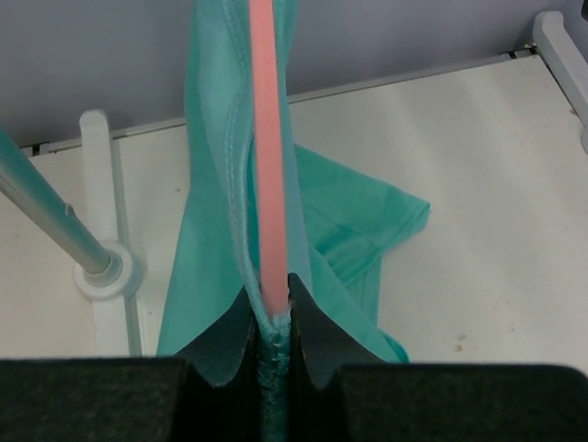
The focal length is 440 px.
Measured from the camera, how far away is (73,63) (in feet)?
1.432

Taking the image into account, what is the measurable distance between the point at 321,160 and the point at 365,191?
0.059m

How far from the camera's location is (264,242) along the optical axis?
4.39 inches

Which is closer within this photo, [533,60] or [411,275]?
[411,275]

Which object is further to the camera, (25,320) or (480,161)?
(480,161)

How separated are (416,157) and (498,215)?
10.5 cm

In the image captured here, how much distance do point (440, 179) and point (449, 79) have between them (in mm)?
142

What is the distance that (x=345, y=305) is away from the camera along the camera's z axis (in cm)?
41.0

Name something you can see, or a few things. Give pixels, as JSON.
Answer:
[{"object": "pink hanger", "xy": [264, 123]}]

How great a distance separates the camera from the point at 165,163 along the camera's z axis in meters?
0.478

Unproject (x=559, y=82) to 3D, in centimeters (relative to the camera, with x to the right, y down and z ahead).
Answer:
(32.4, -16.9, 53.9)

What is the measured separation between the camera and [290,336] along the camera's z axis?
0.338 ft

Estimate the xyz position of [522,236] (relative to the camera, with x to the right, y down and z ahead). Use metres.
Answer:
(0.236, 0.016, 0.458)

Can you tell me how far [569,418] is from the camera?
0.105 feet

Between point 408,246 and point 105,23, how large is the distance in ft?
1.204

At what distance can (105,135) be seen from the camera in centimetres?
46.2

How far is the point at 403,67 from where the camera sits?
56.8 centimetres
